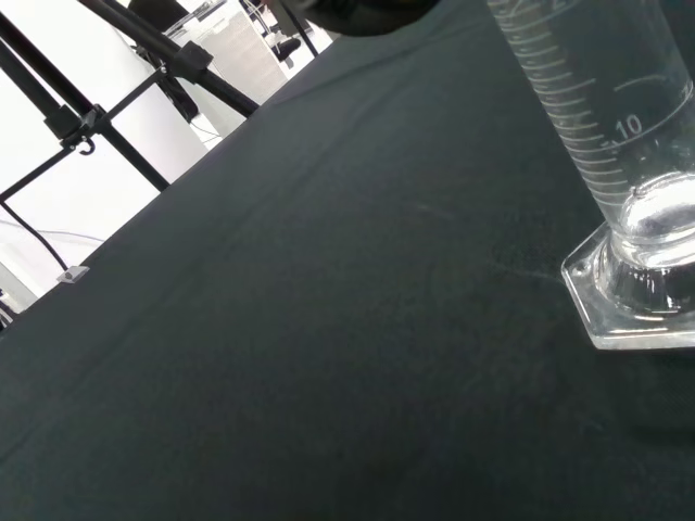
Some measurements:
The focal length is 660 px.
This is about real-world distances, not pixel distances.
Kindly provide the distance between pixel (x=355, y=85) and pixel (x=513, y=249). Roughly is fine.
I get 34 centimetres.

How do pixel (x=355, y=85) and pixel (x=78, y=443) compare, which is closer to the camera?
Should be pixel (x=78, y=443).

How far away from the viewer does pixel (x=513, y=249) sit? Roughly is fine.
23 centimetres, roughly.

How far away from the viewer does pixel (x=330, y=404) sit? Roughly is fine.
It's about 22 centimetres away.

How far is pixel (x=148, y=383) located from pixel (x=88, y=169)? Roughly is fine.
Best guess: 191 centimetres.

Is pixel (x=88, y=169) or pixel (x=148, y=383) the nearer one?
It's pixel (x=148, y=383).

Give me the depth of pixel (x=507, y=227). Roughly is fine.
Close to 24 centimetres.

